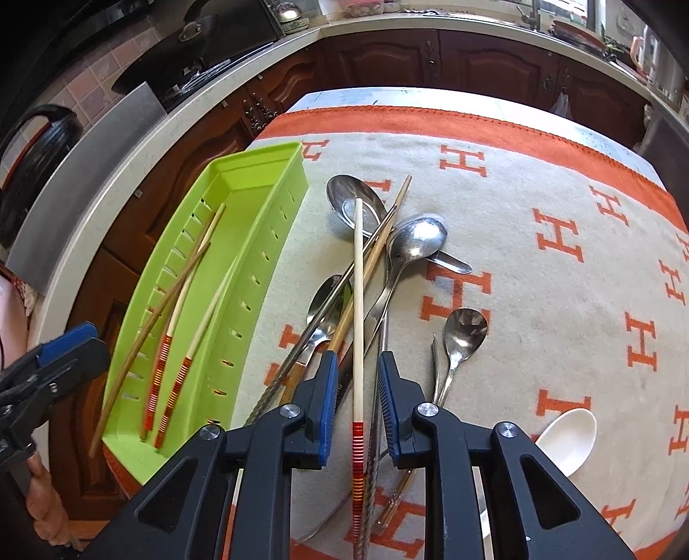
The depth of pixel [535, 293] is 0.154 metres.
Looking at pixel [203, 366] and pixel [160, 360], the one further back is pixel [160, 360].
Comparing how far pixel [212, 103] and pixel [339, 240] are from the camera, the nearer is pixel [339, 240].
Pixel [546, 209] lies at roughly 0.181 metres from the camera.
By my estimate, pixel [536, 314] is 0.149 metres from the camera.
The Euclidean distance from pixel [536, 314] to pixel [546, 209] measures 0.107 metres.
